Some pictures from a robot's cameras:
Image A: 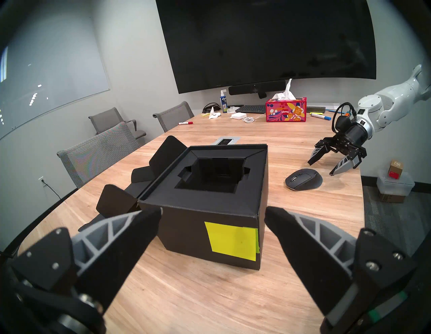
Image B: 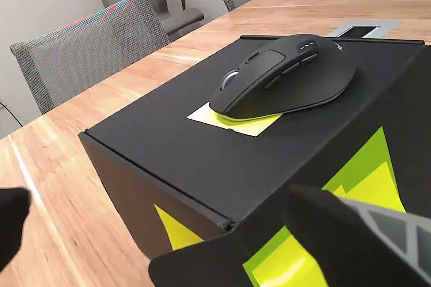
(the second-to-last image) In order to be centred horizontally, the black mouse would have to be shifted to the left.
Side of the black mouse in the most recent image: right.
